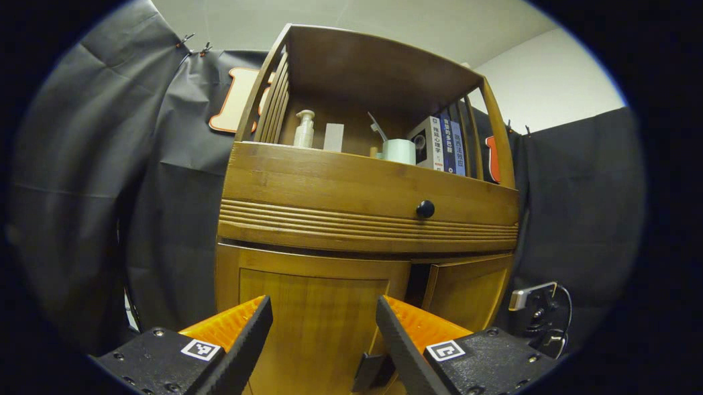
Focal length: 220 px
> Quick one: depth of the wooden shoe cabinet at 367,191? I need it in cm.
28 centimetres
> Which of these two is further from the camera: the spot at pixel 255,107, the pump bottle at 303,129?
the pump bottle at 303,129
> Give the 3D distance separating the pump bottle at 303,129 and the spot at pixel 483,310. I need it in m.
0.61 metres
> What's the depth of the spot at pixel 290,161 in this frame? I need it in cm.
26 centimetres
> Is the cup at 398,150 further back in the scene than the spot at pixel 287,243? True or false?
true
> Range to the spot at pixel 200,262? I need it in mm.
478 millimetres
